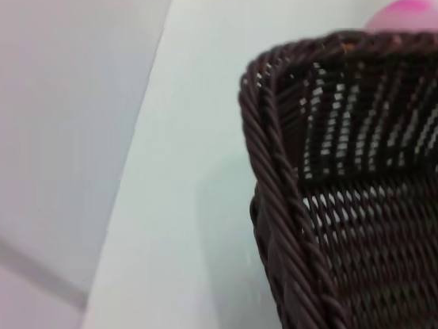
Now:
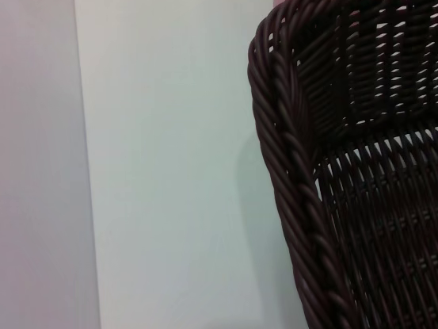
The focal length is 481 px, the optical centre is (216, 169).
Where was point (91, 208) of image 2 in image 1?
[125, 161]
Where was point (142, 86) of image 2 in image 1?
[207, 75]
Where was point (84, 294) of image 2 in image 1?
[95, 229]
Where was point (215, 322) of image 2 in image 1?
[203, 295]
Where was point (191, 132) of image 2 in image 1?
[236, 128]
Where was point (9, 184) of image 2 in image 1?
[71, 108]
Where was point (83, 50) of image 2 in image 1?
[165, 27]
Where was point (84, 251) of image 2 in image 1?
[107, 194]
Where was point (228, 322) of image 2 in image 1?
[214, 299]
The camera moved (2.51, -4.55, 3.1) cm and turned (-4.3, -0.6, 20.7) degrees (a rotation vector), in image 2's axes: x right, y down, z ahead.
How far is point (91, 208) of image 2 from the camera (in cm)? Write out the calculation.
Match in image 1: (125, 161)
Lens distortion: small
With the camera's turn undone = (125, 161) rotated by (4.3, 0.6, -20.7) degrees = (127, 157)
Shift in y = 157 − 208 = -51 px
Pixels from centre = 157 − 169 = -12 px
Depth = (focal length × move down − pixels from centre × move ahead) / shift = (481 × (-4.55) − (-12) × 3.1) / (-51) = (-2188.55 − (-37.2)) / (-51) = -2151.35 / (-51) = 42.2 cm
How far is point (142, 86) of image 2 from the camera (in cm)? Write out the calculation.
Match in image 1: (207, 75)
Lens distortion: small
With the camera's turn undone = (207, 75) rotated by (4.3, 0.6, -20.7) degrees = (172, 46)
Shift in y = 46 − 86 = -40 px
Pixels from centre = 46 − 169 = -123 px
Depth = (focal length × move down − pixels from centre × move ahead) / shift = (481 × (-4.55) − (-123) × 3.1) / (-40) = (-2188.55 − (-381.3)) / (-40) = -1807.25 / (-40) = 45.2 cm
